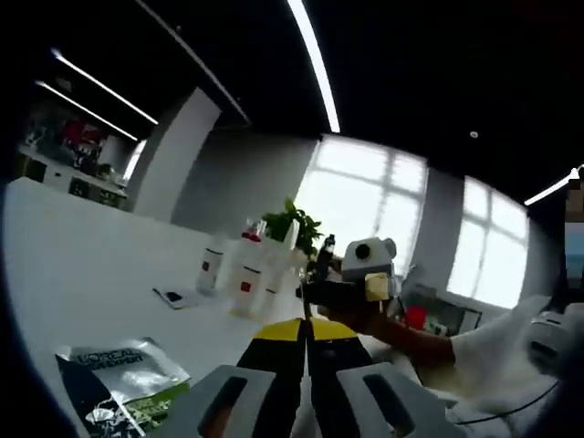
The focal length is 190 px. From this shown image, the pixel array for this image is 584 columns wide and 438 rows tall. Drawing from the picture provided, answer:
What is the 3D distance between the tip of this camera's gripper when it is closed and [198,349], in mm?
137

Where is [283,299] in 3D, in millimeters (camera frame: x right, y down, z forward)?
(-45, 178, 474)

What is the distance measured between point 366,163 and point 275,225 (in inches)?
77.26

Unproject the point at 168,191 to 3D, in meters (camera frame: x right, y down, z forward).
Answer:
(-1.884, -0.555, 2.249)

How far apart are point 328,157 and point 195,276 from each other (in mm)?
2603

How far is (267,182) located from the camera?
2779mm

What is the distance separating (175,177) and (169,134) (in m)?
0.644

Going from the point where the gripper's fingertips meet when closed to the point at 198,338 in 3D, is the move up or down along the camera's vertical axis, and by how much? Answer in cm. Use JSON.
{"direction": "down", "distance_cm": 7.7}

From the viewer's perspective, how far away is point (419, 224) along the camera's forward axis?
2.120 meters

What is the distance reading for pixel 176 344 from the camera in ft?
0.481

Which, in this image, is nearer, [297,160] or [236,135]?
[297,160]

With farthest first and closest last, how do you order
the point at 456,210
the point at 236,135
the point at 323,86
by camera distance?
the point at 236,135 → the point at 456,210 → the point at 323,86

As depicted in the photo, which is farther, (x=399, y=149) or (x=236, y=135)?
(x=236, y=135)

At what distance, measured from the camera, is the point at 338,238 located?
2.392 meters

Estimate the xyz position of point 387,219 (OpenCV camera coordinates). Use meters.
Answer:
(1.096, -0.135, 2.278)

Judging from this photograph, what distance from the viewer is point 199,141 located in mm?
2452

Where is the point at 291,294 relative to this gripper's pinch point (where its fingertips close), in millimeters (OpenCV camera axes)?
(-25, 142, 436)

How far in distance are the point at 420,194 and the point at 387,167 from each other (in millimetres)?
593

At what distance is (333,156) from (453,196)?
183.7 cm

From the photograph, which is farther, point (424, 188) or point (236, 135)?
point (236, 135)

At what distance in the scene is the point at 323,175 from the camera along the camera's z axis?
2602mm

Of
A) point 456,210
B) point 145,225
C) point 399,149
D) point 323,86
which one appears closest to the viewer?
point 145,225

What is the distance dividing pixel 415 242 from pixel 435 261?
37.2cm

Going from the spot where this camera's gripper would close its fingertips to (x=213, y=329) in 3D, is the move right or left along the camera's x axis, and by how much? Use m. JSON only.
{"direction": "left", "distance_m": 0.113}

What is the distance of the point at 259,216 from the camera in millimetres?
2704

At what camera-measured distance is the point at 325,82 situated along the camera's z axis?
1.538 meters

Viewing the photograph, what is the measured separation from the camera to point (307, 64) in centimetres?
157.4
